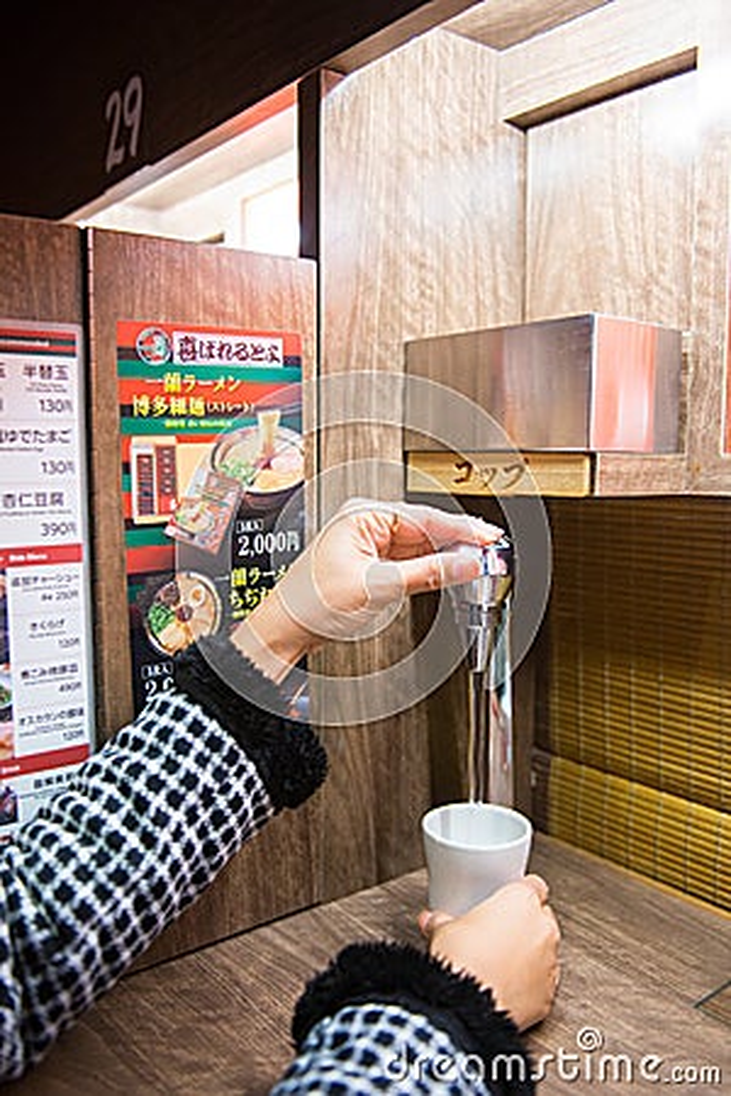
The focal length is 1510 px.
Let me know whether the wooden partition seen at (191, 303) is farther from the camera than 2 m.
Nope.
